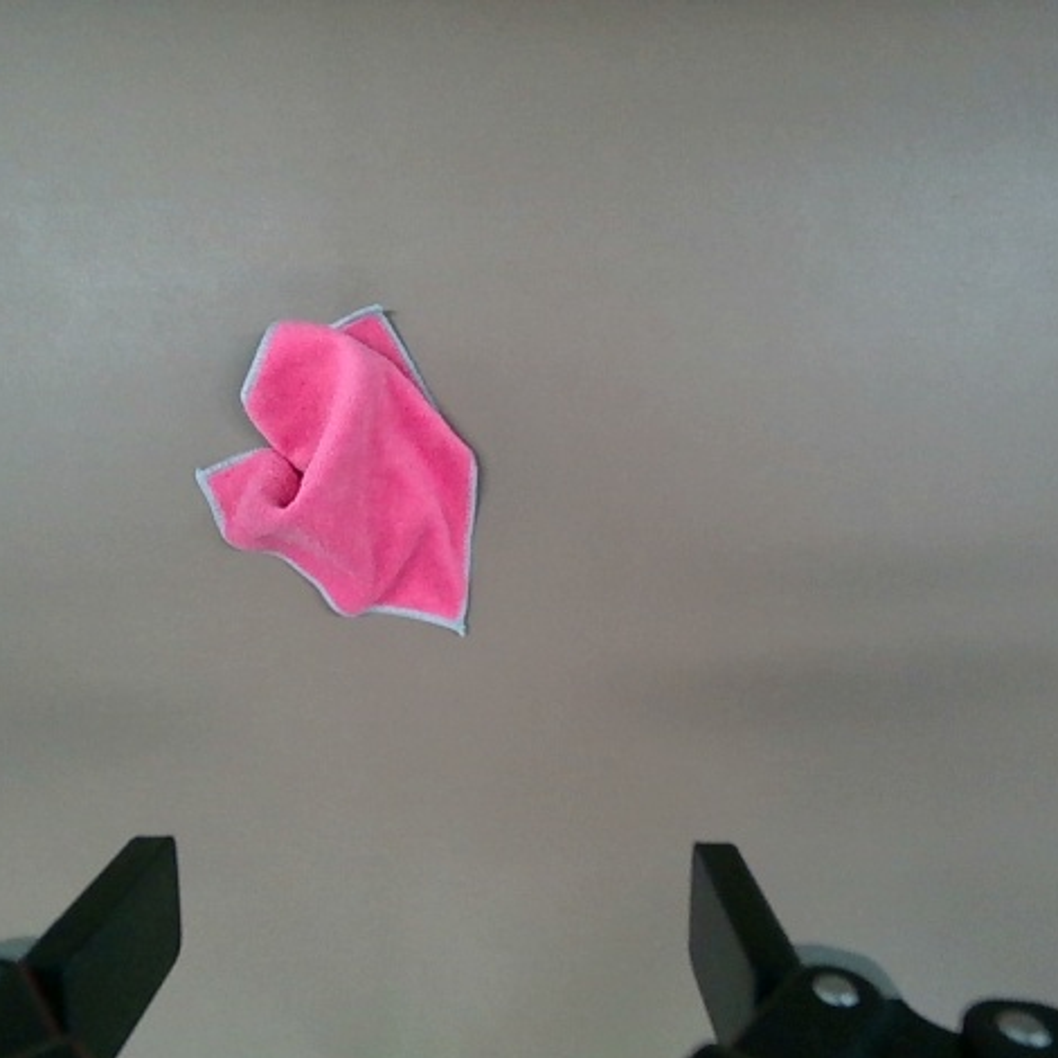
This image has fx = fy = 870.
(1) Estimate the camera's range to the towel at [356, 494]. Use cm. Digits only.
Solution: 54.3
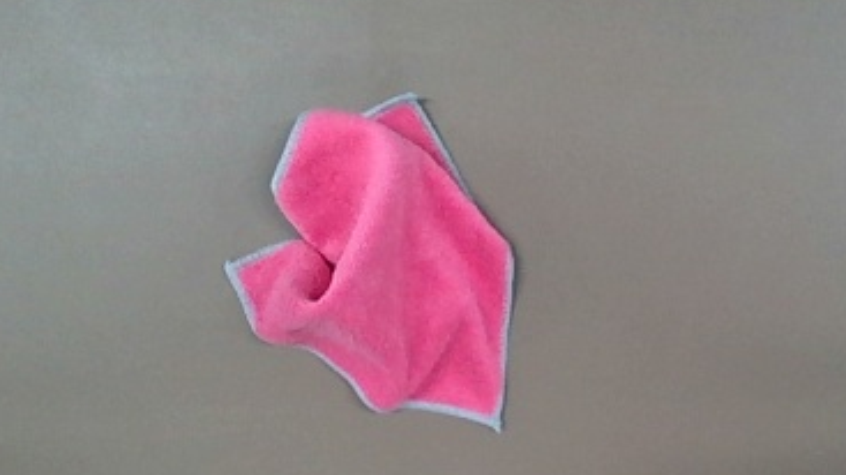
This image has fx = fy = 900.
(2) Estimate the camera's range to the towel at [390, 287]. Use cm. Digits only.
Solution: 54.4
